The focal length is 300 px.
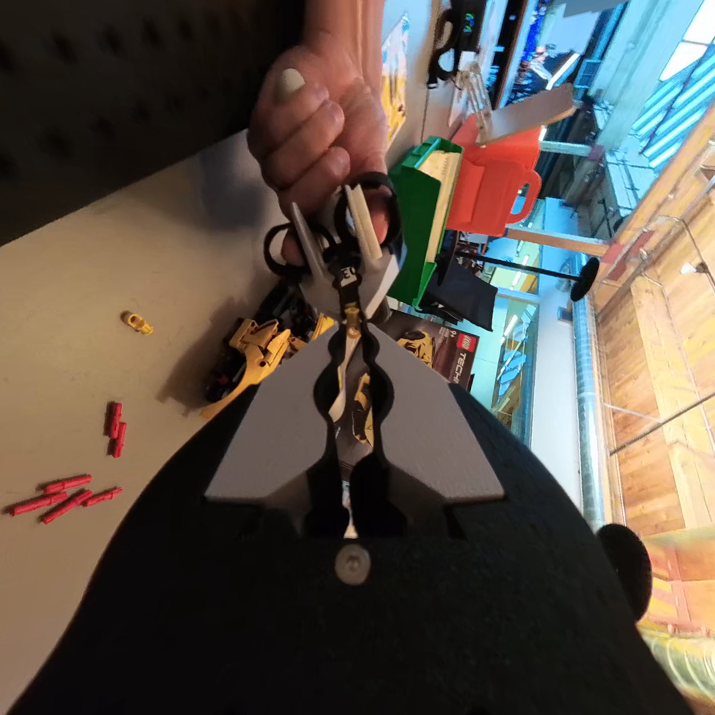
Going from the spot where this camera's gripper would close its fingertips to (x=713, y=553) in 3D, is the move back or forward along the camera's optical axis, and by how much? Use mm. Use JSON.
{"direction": "forward", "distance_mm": 1747}

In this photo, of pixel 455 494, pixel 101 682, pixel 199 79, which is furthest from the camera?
pixel 199 79

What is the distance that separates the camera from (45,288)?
0.468 ft

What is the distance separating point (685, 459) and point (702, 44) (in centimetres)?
589.1

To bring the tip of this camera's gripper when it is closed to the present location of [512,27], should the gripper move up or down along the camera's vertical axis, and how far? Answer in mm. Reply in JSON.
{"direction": "up", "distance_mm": 2149}

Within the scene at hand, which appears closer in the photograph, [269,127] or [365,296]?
[365,296]

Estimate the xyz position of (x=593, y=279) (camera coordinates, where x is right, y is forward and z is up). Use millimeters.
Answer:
(2018, 2571, 672)

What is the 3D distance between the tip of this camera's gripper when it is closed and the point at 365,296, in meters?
0.017

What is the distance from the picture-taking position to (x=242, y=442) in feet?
0.249

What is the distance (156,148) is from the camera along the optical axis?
0.501ft

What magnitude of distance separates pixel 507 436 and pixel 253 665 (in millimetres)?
68

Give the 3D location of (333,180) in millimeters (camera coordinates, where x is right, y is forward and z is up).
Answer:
(-15, 188, 111)

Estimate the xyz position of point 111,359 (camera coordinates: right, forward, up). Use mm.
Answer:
(-150, 182, -1)

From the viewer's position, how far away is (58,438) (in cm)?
16.7

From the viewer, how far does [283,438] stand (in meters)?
0.077

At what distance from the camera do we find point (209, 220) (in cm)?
21.7

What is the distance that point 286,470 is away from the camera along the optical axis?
69mm

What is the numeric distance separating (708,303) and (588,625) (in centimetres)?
519.1

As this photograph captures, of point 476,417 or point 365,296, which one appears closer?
point 476,417

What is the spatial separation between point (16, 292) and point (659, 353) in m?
4.991

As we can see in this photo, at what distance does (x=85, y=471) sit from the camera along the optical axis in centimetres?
18.7

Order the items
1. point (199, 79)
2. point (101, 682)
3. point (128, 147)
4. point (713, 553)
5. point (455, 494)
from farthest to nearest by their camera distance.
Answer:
1. point (713, 553)
2. point (199, 79)
3. point (128, 147)
4. point (455, 494)
5. point (101, 682)

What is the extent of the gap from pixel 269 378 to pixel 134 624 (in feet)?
0.208

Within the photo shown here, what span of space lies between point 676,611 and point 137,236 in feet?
11.608

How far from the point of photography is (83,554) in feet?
0.665

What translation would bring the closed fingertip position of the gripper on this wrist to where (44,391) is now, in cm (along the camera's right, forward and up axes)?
(-16.1, 0.2, -3.2)

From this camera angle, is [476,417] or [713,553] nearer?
[476,417]
